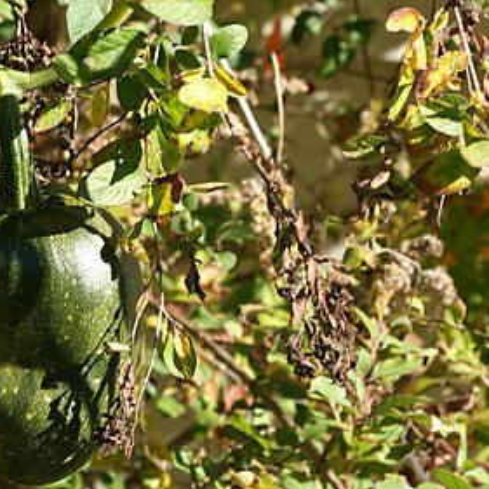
Quick one: depth of the green squash near (18,324)?
=> 4.6 feet
Could you estimate how far point (435,169) is from the camera?
=> 4.7 feet
I'd like the distance from the camera to point (87,401).
=> 4.7 feet
Need depth of point (14,296) from the camera.
=> 4.6 feet
Give me the range from the camera to point (465,148).
=> 4.5 feet
Estimate the real-world distance between point (87,401) and the green squash near (18,324).
=> 0.2 feet
